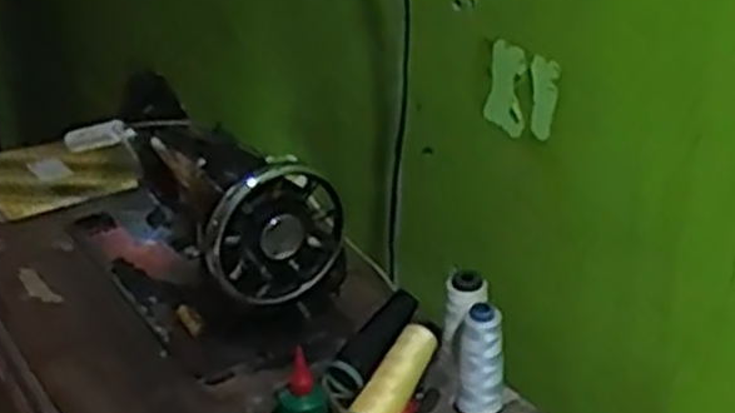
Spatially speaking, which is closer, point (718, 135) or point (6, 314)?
point (718, 135)

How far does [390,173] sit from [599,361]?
34.6 centimetres

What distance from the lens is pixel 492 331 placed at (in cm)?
90.1

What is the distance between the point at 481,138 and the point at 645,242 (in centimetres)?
21.9

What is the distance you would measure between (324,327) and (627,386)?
12.74 inches

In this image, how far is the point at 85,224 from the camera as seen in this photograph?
4.269 feet

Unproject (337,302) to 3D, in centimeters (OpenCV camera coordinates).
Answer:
(-3.2, 10.2, 105.9)

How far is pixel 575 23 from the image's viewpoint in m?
0.837

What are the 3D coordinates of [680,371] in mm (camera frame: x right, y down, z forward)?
(269, 142, 834)

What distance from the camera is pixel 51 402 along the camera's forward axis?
3.292ft

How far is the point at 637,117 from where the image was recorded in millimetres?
803

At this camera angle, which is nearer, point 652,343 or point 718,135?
point 718,135

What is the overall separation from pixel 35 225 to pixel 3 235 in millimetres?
43

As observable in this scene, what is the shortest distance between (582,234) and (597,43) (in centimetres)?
17.9

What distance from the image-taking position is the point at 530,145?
0.943 meters

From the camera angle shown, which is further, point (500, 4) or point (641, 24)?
point (500, 4)

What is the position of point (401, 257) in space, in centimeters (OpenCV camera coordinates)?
(3.9, 5.9, 114.3)

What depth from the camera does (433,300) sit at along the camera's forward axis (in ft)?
3.666

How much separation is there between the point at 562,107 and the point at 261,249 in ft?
1.008

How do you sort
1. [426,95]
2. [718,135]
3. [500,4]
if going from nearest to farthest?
1. [718,135]
2. [500,4]
3. [426,95]

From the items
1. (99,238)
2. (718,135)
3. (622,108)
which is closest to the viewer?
(718,135)

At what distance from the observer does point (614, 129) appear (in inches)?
32.87

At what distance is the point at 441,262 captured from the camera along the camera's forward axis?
108.9 centimetres
